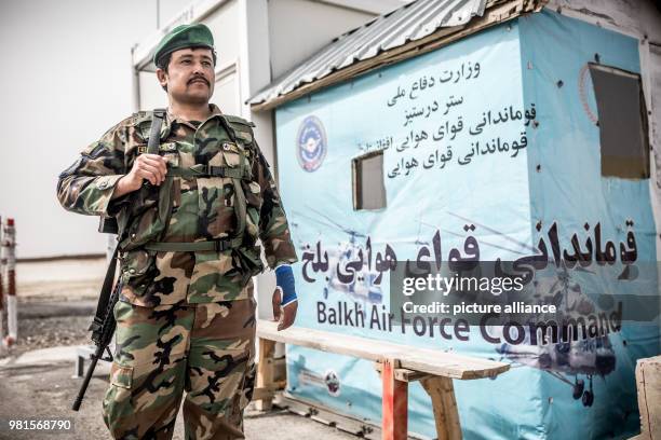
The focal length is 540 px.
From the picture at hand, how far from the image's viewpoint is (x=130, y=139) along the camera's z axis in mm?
2215

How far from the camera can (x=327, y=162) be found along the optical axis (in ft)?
14.5

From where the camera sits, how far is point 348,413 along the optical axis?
4.19 metres

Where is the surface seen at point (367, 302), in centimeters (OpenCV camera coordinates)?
(28, 61, 404)

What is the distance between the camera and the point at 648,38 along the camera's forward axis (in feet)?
12.9

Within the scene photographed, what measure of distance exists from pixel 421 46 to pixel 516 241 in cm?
142

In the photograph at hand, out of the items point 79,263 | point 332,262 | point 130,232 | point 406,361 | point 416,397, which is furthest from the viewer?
point 79,263

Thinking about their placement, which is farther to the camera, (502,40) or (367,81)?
(367,81)

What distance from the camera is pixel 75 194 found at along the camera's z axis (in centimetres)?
212

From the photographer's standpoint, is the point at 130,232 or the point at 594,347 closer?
the point at 130,232

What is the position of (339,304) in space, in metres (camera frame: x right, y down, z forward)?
(0.07, 0.67, 4.29)

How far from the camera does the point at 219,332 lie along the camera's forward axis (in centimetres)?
217

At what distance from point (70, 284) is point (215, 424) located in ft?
66.3

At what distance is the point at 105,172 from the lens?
2186 mm

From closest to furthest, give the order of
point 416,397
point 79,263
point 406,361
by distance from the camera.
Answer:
point 406,361 → point 416,397 → point 79,263

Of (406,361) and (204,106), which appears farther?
(406,361)

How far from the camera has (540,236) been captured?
3.03m

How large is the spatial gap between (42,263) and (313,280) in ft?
63.6

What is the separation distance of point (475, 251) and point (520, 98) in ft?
3.03

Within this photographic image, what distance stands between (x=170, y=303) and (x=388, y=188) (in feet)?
7.04

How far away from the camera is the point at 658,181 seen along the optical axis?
3.85 meters

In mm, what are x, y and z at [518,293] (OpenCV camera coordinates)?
(1062, 417, 3062)

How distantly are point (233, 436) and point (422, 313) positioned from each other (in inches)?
68.8
